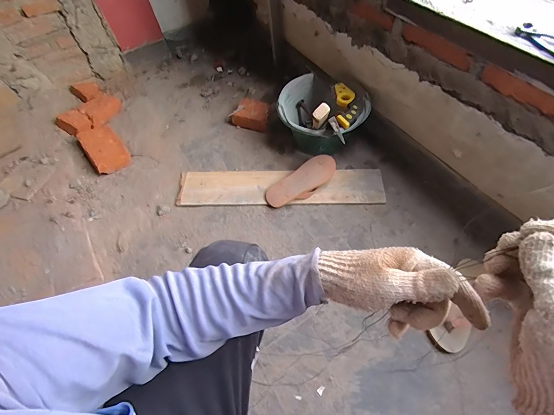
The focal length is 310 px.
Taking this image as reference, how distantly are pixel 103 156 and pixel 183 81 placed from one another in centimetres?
46.9

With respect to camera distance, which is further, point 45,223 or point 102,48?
point 102,48

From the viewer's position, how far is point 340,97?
88.5 centimetres

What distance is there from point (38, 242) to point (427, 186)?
3.598ft

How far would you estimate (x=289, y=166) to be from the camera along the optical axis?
98.4 cm

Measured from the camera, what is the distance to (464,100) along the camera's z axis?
0.67 m

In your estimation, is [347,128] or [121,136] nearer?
[347,128]

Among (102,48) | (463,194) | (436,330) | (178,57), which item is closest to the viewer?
(436,330)

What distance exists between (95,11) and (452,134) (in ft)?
4.12

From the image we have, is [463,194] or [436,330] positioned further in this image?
[463,194]

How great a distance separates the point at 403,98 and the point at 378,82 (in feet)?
0.30

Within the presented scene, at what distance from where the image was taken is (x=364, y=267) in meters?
0.31

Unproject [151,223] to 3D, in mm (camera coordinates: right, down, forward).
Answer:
(-362, 45, 913)

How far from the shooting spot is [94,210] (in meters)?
0.91

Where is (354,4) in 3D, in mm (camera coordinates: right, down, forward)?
(214, -558, 820)

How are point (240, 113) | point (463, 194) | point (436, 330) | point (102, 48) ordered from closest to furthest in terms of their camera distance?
point (436, 330)
point (463, 194)
point (240, 113)
point (102, 48)

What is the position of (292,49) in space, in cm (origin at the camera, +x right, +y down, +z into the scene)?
(6.1, -60.8, 115.7)

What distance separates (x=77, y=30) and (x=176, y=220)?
33.96 inches

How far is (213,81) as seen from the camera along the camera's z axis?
1.27 meters

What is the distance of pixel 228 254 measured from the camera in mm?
449

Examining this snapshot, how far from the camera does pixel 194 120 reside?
1159mm

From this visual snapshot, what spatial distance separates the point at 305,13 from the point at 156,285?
985 millimetres

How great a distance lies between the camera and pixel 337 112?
34.20 inches
